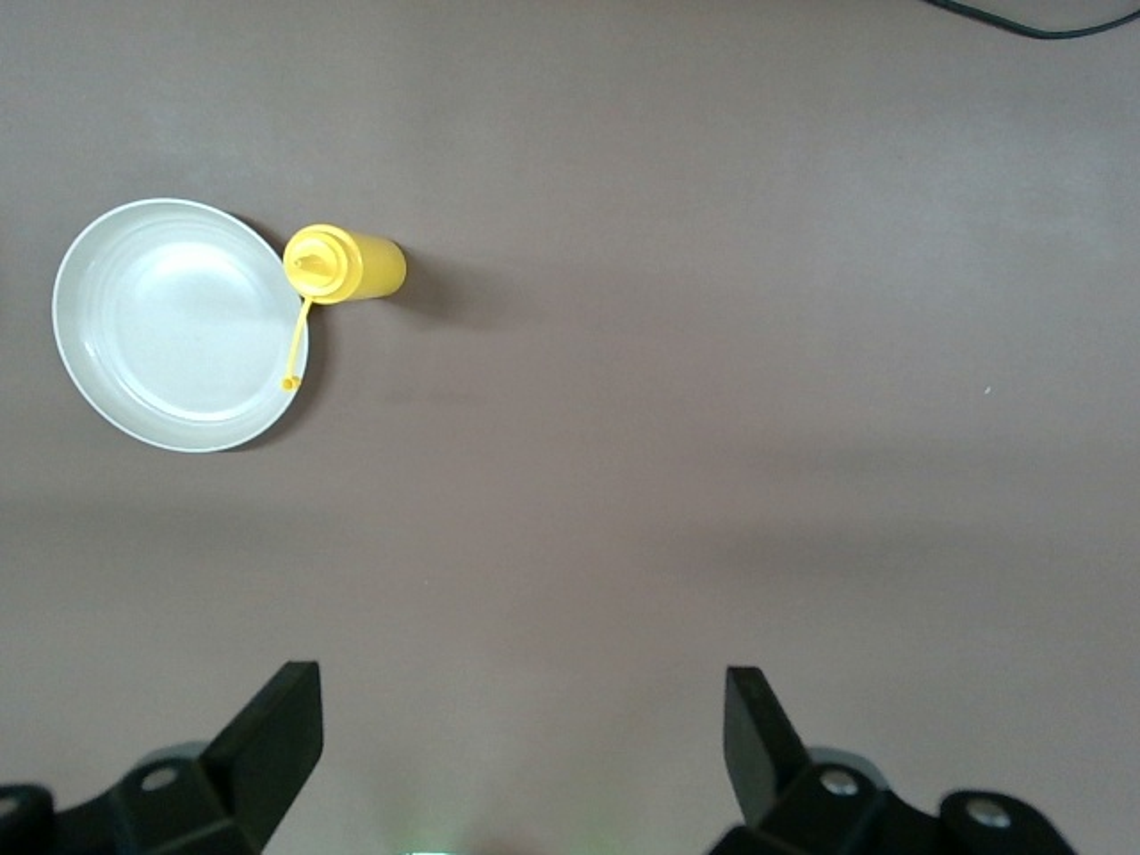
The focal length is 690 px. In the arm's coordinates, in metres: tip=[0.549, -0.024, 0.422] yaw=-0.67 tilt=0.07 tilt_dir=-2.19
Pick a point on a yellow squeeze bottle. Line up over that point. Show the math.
Yellow squeeze bottle: pixel (333, 266)
Spot straight below the gripper: (554, 407)
Offset right in the image ≈ -0.127 m
Offset up in the image ≈ 0.110 m
Image right, in the arm's axes = (cos(yaw), sin(yaw)) = (cos(-0.67), sin(-0.67)) = (0.784, -0.621)
Image up, in the arm's axes = (-sin(yaw), cos(yaw)) = (0.621, 0.784)
Move = offset right × image right + offset up × image up = -0.127 × (0.784, -0.621) + 0.110 × (0.621, 0.784) = (-0.031, 0.165) m
Target = tip + move = (0.549, -0.024) + (-0.031, 0.165) = (0.518, 0.141) m
Distance to move = √((-0.031)² + 0.165²) = 0.168 m
Lined up before the move (within 0.02 m)? 0.168 ≥ 0.02, so no
